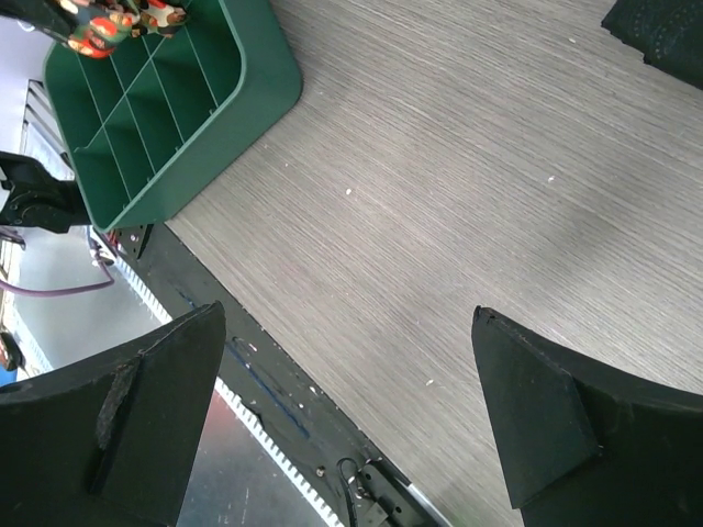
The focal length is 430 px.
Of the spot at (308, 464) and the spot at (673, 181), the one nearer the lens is the spot at (673, 181).
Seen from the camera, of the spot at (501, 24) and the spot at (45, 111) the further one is the spot at (45, 111).
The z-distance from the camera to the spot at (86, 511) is 78 millimetres.
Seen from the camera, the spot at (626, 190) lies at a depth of 278 millimetres.
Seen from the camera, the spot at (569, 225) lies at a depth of 300 millimetres.
